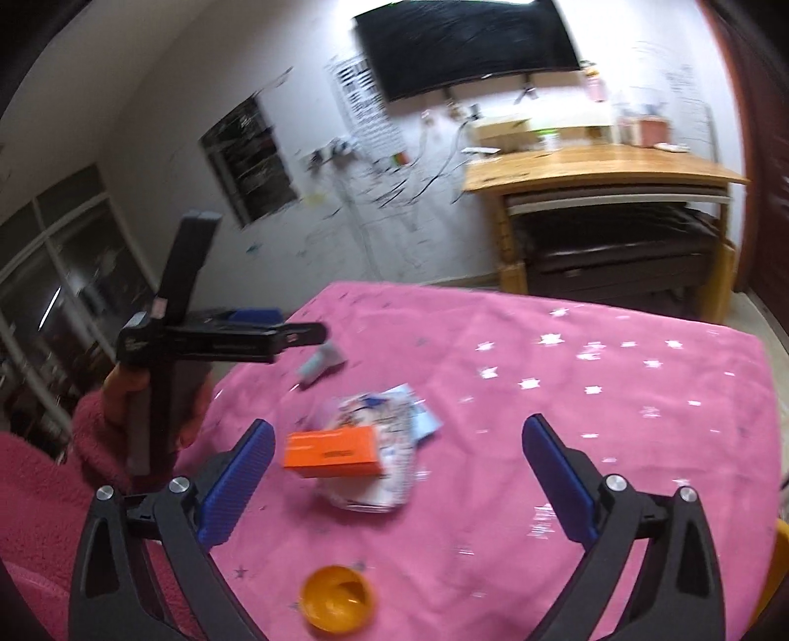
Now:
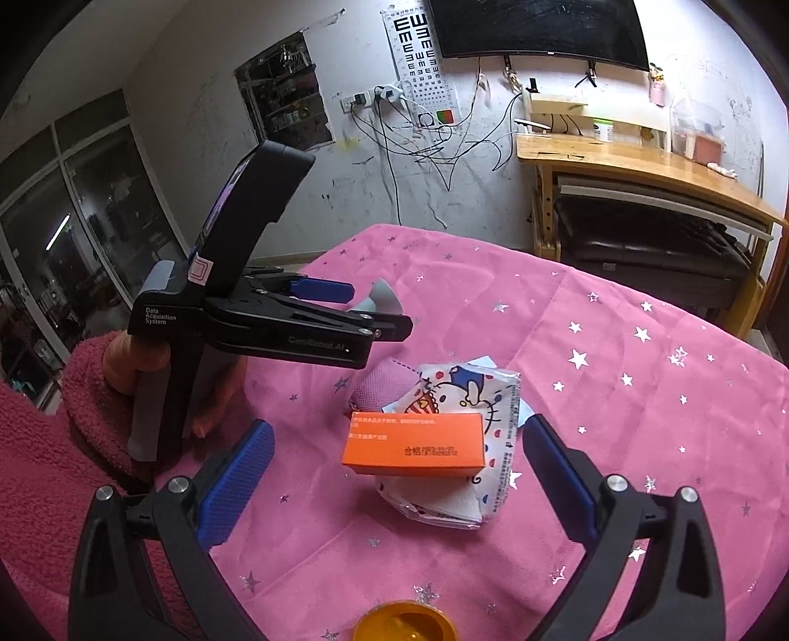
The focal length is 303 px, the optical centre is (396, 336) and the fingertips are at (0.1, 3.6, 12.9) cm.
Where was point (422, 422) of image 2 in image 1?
[336, 435]
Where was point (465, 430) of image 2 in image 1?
[362, 437]
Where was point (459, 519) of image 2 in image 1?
[375, 506]
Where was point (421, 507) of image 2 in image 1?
[349, 499]
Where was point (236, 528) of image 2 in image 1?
[235, 528]
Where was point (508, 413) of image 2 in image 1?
[406, 424]
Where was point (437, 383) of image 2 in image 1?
[355, 408]
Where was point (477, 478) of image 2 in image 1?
[386, 474]
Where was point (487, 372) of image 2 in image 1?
[392, 395]
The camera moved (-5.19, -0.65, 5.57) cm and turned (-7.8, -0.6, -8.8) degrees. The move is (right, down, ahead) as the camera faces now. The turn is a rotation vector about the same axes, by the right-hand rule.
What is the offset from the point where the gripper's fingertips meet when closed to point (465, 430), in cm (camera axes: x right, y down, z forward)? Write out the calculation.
In image 1: (362, 437)
Lens distortion: small
Corrected for the turn = (362, 437) rotated by (7.8, 0.6, 8.8) degrees = (355, 387)
Disparity in x = 355 - 465 = -110 px
Pixels from centre = 355 - 396 = -41 px
Depth = (focal length * move right - pixels from centre * move ahead) / disparity = (303 * (-5.19) - (-41) * 5.57) / (-110) = (-1572.57 - (-228.37)) / (-110) = -1344.2 / (-110) = 12.2 cm
Right of the camera ≈ 3.0 cm
Down from the camera ≈ 4.0 cm
From the fingertips = (right, down, depth) - fingertips = (3.0, 4.0, 12.2) - (0.1, 3.6, 12.9) = (2.9, 0.4, -0.7) cm
Would closing now pinch that exact spot? maybe
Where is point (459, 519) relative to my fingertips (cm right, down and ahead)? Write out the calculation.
In image 1: (375, 506)
Lens distortion: too large to triangulate
Depth by eye ≈ 11.4 cm
Right of the camera ≈ 2.8 cm
Down from the camera ≈ 8.1 cm
From the fingertips = (right, down, depth) - fingertips = (2.8, 8.1, 11.4) - (0.1, 3.6, 12.9) = (2.7, 4.5, -1.5) cm
Would closing now pinch that exact spot? no
